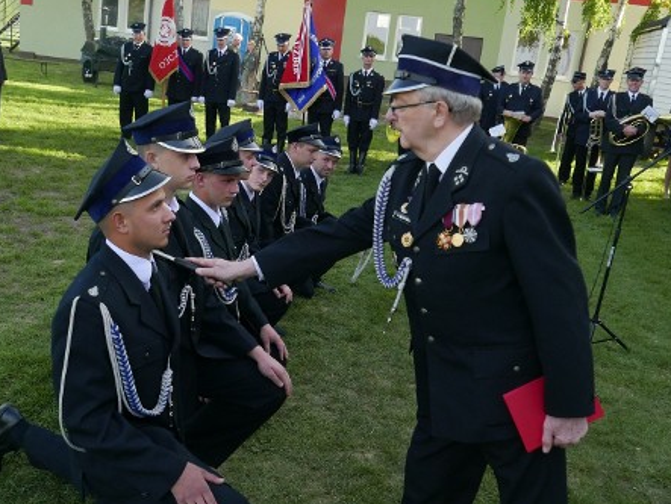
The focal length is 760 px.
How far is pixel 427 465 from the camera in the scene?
3.05m

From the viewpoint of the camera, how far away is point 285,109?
15.1 metres

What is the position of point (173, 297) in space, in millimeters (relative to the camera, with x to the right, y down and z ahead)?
(-700, 196, 3219)

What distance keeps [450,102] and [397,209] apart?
45 cm

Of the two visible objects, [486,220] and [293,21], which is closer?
[486,220]

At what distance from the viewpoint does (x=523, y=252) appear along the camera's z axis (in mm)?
2520

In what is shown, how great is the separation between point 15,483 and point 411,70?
285 cm

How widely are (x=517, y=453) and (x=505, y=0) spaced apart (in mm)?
23515

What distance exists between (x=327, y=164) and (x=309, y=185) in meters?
0.28

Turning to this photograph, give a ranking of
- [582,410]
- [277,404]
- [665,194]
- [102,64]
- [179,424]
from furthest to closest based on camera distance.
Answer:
[102,64]
[665,194]
[277,404]
[179,424]
[582,410]

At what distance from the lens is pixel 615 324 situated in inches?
309

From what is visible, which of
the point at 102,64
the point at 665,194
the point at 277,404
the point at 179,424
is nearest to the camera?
the point at 179,424

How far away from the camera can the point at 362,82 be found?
1463 centimetres

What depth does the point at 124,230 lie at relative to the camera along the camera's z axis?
285 centimetres

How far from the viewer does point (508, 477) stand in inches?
108

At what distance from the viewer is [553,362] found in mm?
2541

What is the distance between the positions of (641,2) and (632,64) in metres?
2.52

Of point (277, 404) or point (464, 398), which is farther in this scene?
point (277, 404)

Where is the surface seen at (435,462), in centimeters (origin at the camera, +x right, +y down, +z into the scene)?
(40, 84, 303)

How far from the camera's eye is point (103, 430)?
263cm

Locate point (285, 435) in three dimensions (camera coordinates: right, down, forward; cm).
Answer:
(-31, 115, 470)

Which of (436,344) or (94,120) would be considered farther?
(94,120)

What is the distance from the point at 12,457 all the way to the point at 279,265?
79.7 inches
